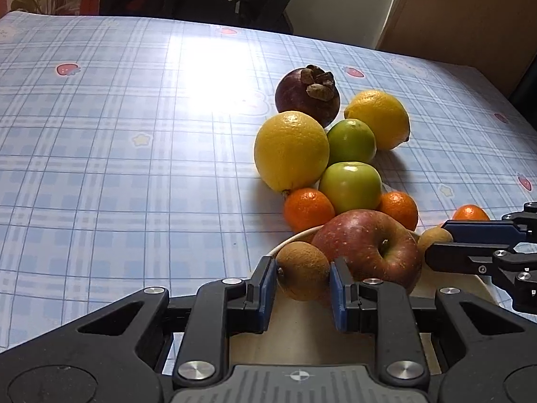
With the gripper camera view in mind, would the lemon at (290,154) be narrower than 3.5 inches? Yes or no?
yes

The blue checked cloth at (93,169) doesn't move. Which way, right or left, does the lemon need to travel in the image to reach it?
left

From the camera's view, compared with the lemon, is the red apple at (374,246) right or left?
right

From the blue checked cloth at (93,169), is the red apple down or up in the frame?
down

